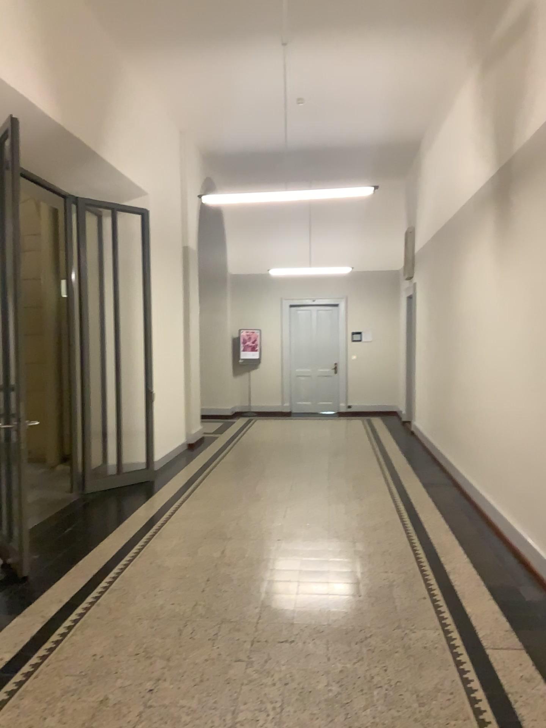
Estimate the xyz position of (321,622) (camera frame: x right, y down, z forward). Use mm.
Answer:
(276, 1486, 3385)

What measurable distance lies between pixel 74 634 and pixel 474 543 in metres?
2.92

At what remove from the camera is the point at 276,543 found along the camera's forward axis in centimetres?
465

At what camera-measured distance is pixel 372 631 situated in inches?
129

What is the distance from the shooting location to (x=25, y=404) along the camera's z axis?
428 centimetres

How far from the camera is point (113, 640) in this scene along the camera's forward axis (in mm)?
3236

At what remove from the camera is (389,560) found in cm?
430

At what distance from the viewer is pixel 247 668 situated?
295cm

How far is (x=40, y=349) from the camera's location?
4391mm

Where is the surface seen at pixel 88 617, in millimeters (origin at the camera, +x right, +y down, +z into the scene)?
(-1056, 1501, 3494)

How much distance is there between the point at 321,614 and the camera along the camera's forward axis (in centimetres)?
349

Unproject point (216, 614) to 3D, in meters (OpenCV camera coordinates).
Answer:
(-0.32, 1.49, 3.50)

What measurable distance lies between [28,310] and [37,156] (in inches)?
49.1

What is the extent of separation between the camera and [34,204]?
443 centimetres

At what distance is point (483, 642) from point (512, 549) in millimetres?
1469
